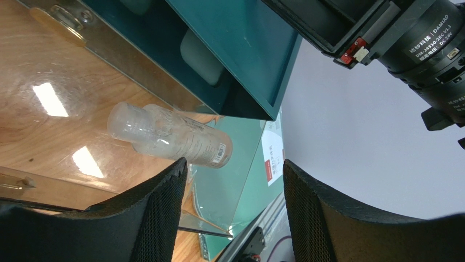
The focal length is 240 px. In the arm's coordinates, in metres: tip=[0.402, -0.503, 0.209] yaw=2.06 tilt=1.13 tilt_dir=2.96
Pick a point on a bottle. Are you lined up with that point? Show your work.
Bottle: pixel (167, 135)
Where the gripper would land if lowered straight down: (168, 151)
Error right in the image ~ -0.002 m
Error up in the image ~ 0.013 m
Image right, in the arm's axes = (cos(yaw), sin(yaw)) = (cos(2.06), sin(2.06)) = (-0.470, 0.883)
Image up, in the arm's axes = (-sin(yaw), cos(yaw)) = (-0.883, -0.470)
Move = error right * image right + error up * image up = -0.002 * (-0.470, 0.883) + 0.013 * (-0.883, -0.470) = (-0.011, -0.008) m
New position = tip + move = (0.402, -0.503) + (-0.011, -0.008) = (0.391, -0.511) m
Length of the move = sqrt((-0.011)**2 + (-0.008)**2) = 0.014 m
Lined up (within 0.02 m)? 0.014 < 0.02, so yes
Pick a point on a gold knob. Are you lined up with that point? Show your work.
Gold knob: pixel (60, 24)
Where the gripper would land if lowered straight down: (168, 151)
Error right in the image ~ -0.049 m
Error up in the image ~ 0.100 m
Image right, in the arm's axes = (cos(yaw), sin(yaw)) = (cos(2.06), sin(2.06)) = (-0.470, 0.883)
Image up, in the arm's axes = (-sin(yaw), cos(yaw)) = (-0.883, -0.470)
Move = error right * image right + error up * image up = -0.049 * (-0.470, 0.883) + 0.100 * (-0.883, -0.470) = (-0.065, -0.090) m
New position = tip + move = (0.402, -0.503) + (-0.065, -0.090) = (0.337, -0.593) m
Length of the move = sqrt((-0.065)**2 + (-0.090)**2) = 0.111 m
Lined up (within 0.02 m)? 0.111 >= 0.02, so no
